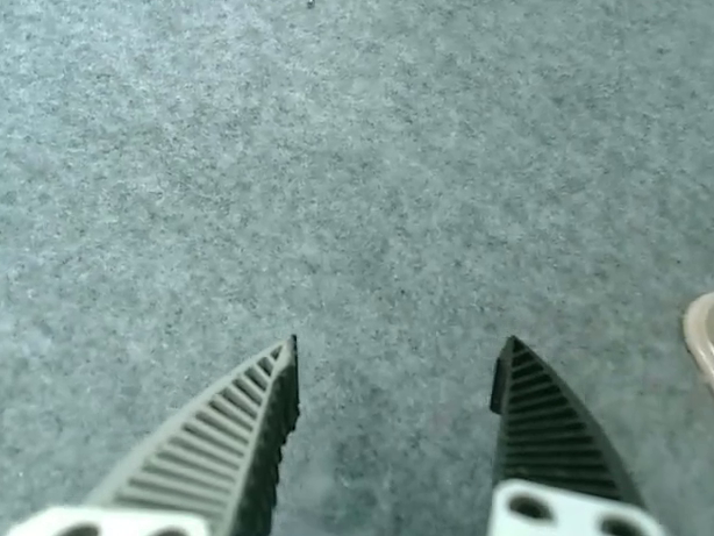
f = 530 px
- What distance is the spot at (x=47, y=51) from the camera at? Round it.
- Approximately 7 in.
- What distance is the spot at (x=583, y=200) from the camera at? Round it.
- Approximately 7 in.
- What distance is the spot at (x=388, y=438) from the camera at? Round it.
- Approximately 6 in.
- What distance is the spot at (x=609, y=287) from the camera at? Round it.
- Approximately 7 in.
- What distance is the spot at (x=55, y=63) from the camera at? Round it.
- Approximately 7 in.
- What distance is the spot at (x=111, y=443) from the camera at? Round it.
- Approximately 6 in.
